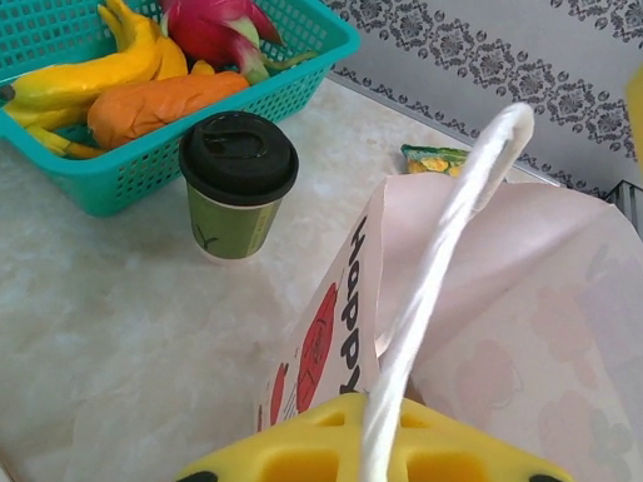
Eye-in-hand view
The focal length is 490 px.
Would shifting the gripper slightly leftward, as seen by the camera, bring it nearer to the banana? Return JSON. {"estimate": "yes"}
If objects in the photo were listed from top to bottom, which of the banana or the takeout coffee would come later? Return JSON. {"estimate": "the takeout coffee"}
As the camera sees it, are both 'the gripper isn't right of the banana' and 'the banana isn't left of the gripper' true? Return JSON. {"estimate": "no"}
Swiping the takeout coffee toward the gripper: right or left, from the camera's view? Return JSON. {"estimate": "right"}
